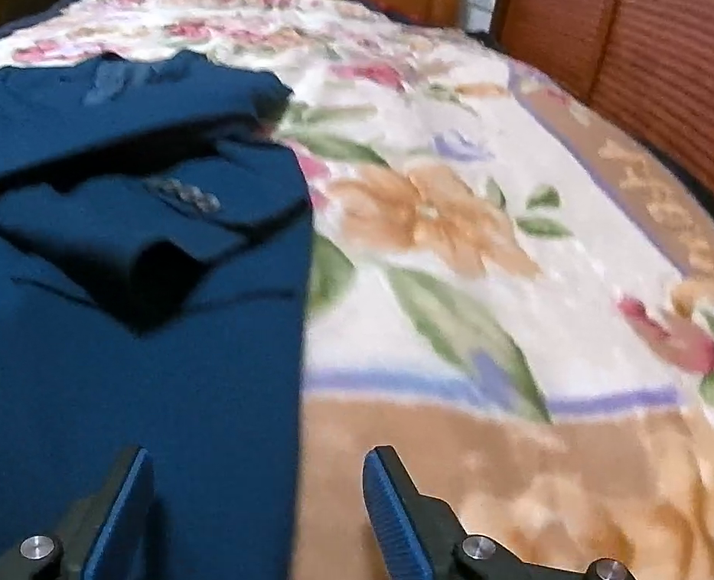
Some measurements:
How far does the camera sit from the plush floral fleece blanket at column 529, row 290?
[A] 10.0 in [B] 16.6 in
A
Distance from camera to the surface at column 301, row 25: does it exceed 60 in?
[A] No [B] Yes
A
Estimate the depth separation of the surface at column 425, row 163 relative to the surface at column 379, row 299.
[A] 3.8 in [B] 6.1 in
B
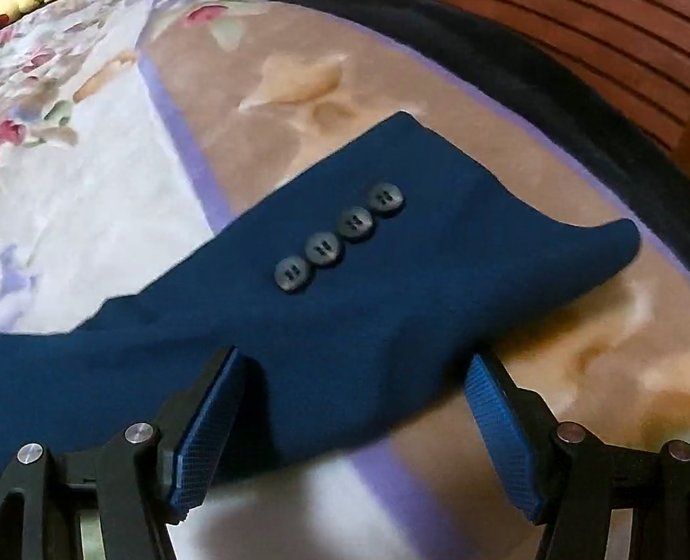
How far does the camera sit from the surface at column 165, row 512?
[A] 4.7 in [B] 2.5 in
B
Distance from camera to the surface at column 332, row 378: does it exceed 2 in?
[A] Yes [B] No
A
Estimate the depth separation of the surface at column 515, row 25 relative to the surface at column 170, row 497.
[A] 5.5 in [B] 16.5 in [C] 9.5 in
C
